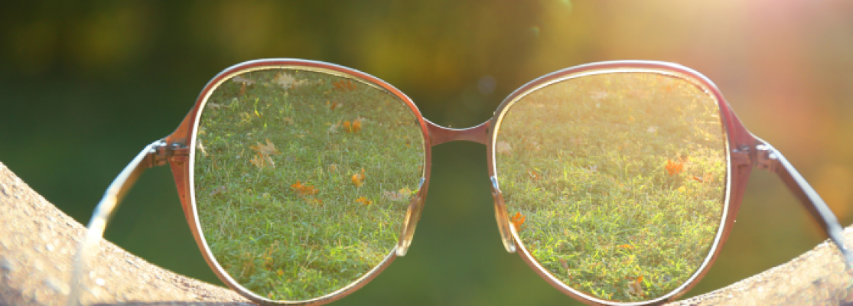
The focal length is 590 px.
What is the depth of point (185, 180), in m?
0.128
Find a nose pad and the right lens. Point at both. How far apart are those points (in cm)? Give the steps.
Nose pad: pixel (411, 220), depth ~ 14.1 cm
Right lens: pixel (304, 178), depth ~ 14.3 cm
Gap in the image plane ~ 2.8 cm
Depth gap = 14.3 - 14.1 = 0.2 cm
Straight-line distance = sqrt(gap in the image plane**2 + depth gap**2) = sqrt(2.8**2 + 0.2**2) = 2.8 cm
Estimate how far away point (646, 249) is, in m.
0.141
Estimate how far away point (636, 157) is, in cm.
14.5
